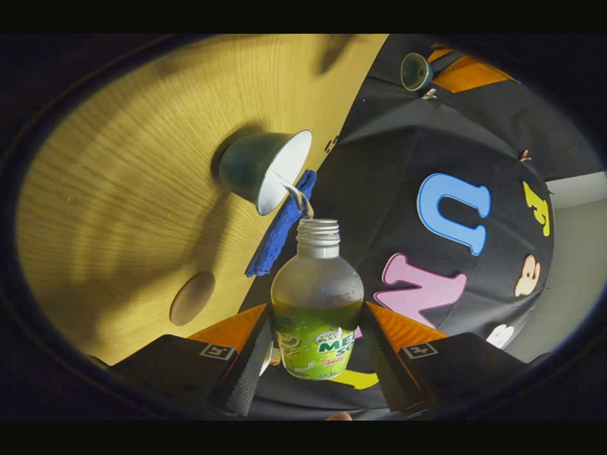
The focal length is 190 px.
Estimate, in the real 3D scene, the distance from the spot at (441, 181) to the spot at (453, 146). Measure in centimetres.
Around 21.7 centimetres

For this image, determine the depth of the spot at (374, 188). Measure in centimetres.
Around 52.5 centimetres

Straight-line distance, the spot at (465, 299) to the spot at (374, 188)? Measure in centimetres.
Around 52.3 centimetres

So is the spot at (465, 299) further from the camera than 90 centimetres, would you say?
No

